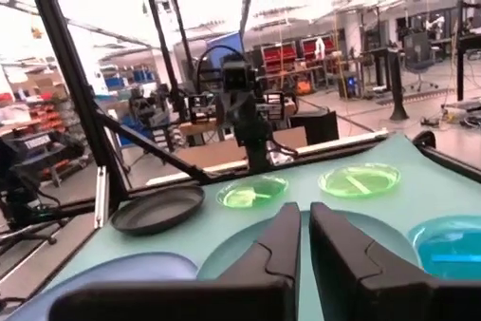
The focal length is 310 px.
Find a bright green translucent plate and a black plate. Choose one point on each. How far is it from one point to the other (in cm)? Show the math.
Bright green translucent plate: pixel (361, 180), depth ≈ 61.7 cm
Black plate: pixel (157, 212), depth ≈ 65.9 cm
Offset across the image ≈ 43.0 cm
Depth offset = 65.9 - 61.7 = 4.2 cm
Straight-line distance = √(offset across the image² + depth offset²) = √(43.0² + 4.2²) = 43.2 cm
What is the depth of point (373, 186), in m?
0.586
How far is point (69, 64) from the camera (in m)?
0.680
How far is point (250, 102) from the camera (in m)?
0.560
